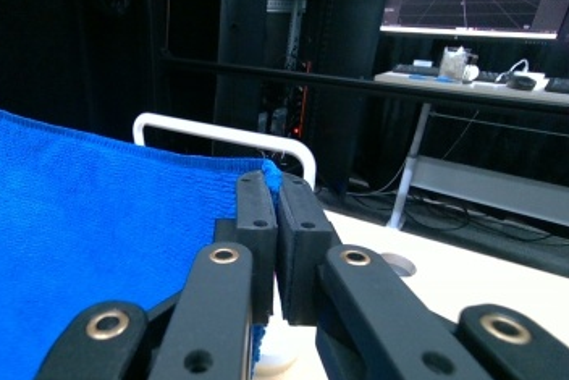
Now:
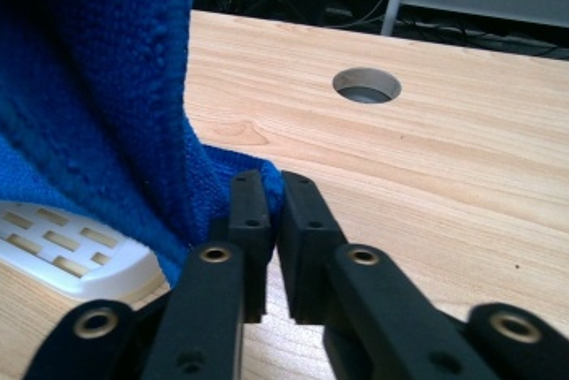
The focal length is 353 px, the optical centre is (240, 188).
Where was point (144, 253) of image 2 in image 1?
[292, 342]
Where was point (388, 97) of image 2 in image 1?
[408, 273]
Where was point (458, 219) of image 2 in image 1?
hidden
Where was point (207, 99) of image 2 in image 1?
hidden
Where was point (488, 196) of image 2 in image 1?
hidden
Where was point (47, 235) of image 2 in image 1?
hidden
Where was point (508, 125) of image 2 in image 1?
[483, 300]
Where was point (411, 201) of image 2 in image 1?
hidden
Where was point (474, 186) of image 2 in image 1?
hidden
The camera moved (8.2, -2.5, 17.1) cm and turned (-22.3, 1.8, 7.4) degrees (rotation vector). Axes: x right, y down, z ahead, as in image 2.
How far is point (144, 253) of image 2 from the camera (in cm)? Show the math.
In image 1: (292, 342)
Lens distortion: small
With the camera's turn undone = (292, 342) rotated by (22.3, -1.8, -7.4) degrees = (286, 189)
Shift in x = 286 − 144 = 142 px
Pixels from centre = 286 − 240 = 46 px
Depth = (focal length × move right − pixels from centre × move ahead) / shift = (353 × 8.2 − 46 × 17.1) / 142 = (2894.6 − 786.6) / 142 = 2108 / 142 = 14.8 cm
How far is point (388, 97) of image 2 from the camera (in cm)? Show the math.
In image 1: (408, 273)
Lens distortion: small
With the camera's turn undone = (408, 273) rotated by (22.3, -1.8, -7.4) degrees = (394, 112)
Shift in y = 112 − 97 = 15 px
Pixels from centre = 112 − 188 = -76 px
Depth = (focal length × move down − pixels from centre × move ahead) / shift = (353 × (-2.5) − (-76) × 17.1) / 15 = (-882.5 − (-1299.6)) / 15 = 417.1 / 15 = 27.8 cm
